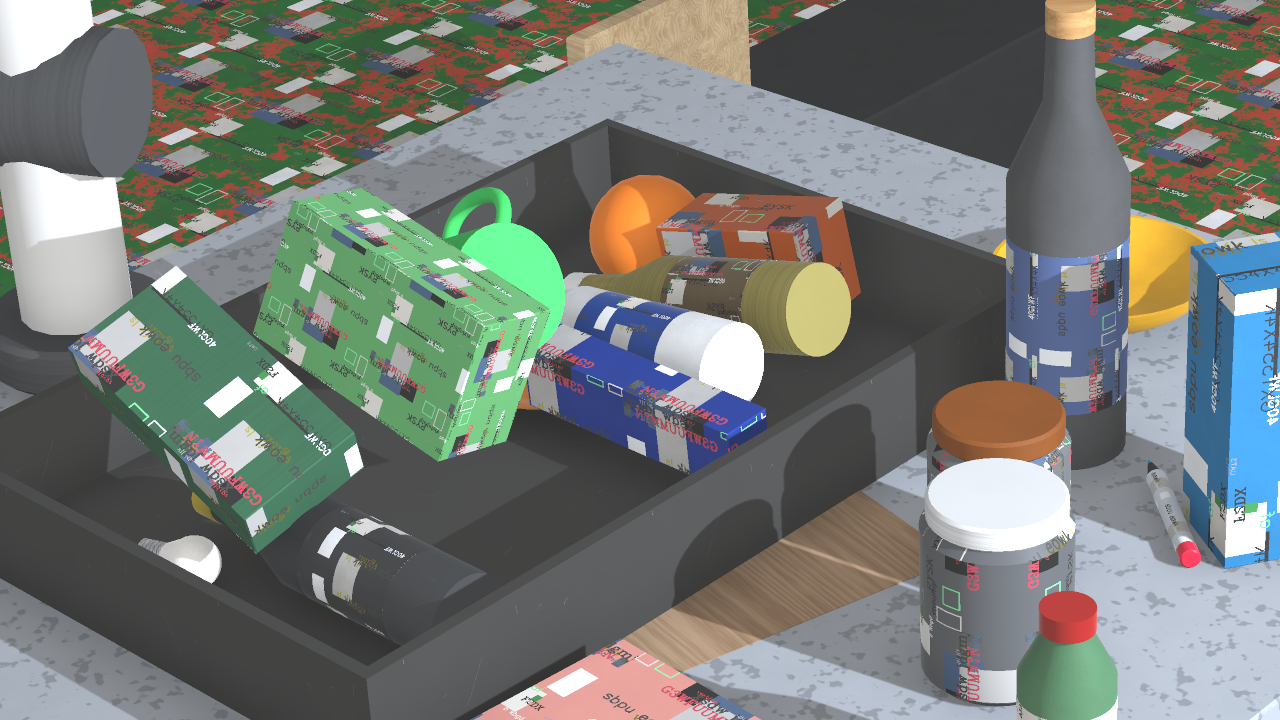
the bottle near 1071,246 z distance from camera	198 cm
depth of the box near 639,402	203 cm
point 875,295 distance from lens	223 cm
